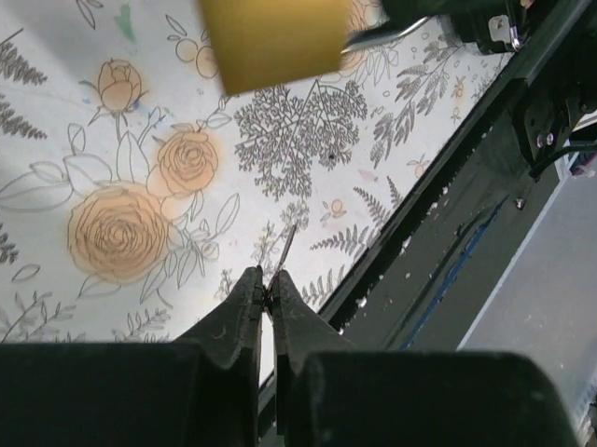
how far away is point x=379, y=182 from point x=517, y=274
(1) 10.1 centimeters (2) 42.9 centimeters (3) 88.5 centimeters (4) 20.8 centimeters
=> (4) 20.8 centimeters
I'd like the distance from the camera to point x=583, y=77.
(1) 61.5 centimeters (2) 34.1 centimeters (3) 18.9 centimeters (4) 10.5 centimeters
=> (2) 34.1 centimeters
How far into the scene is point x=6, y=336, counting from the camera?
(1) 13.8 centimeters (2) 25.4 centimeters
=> (1) 13.8 centimeters
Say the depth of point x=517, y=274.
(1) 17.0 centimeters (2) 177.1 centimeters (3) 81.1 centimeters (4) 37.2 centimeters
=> (4) 37.2 centimeters
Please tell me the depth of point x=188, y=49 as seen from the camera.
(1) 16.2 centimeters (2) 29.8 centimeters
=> (1) 16.2 centimeters
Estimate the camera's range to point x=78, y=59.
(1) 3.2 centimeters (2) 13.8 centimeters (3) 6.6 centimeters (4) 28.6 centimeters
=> (2) 13.8 centimeters
